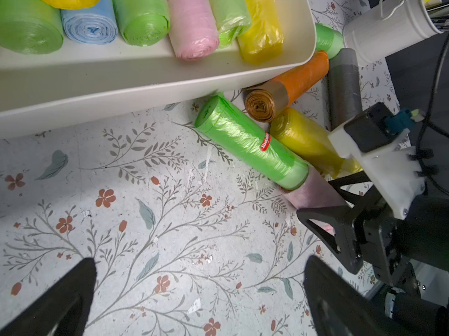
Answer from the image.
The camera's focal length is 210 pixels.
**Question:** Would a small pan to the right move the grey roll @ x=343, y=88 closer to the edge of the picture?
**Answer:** No.

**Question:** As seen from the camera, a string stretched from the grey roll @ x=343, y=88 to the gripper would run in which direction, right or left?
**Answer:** Left.

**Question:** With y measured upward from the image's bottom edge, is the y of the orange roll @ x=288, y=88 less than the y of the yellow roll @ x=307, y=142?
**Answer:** No.

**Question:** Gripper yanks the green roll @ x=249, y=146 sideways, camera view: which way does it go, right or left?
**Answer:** Left.

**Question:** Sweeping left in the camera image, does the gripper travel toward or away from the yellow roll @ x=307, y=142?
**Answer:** Away from.

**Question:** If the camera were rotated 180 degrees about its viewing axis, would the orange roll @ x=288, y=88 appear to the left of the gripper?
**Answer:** Yes.

